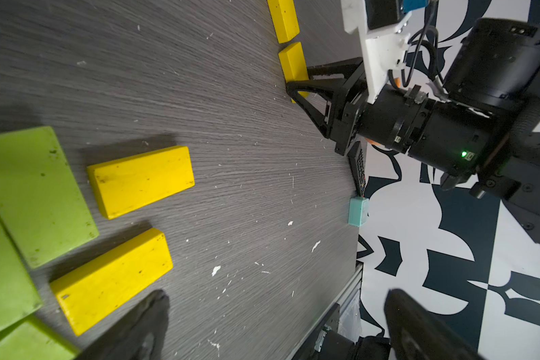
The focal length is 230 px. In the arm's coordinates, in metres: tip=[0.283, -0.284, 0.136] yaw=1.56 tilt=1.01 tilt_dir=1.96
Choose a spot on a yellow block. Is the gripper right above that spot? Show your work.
Yellow block: pixel (102, 283)
Spot straight below the gripper: (146, 243)
Gap right in the picture: about -0.026 m
Gap up in the picture: about -0.015 m
Picture right, in the arm's axes = (cos(yaw), sin(yaw)) = (cos(1.56), sin(1.56)) = (0.011, 1.000)
Picture up, in the arm's axes = (-sin(yaw), cos(yaw)) = (-1.000, 0.011)
Move = gap right * picture right + gap up * picture up = -0.026 * (0.011, 1.000) + (-0.015) * (-1.000, 0.011) = (0.015, -0.026) m
Target = tip + move = (0.283, -0.284) + (0.015, -0.026) = (0.298, -0.310) m
Length of the move = sqrt(0.015^2 + (-0.026)^2) = 0.030 m
Lined up (within 0.02 m)? 0.030 >= 0.02, so no
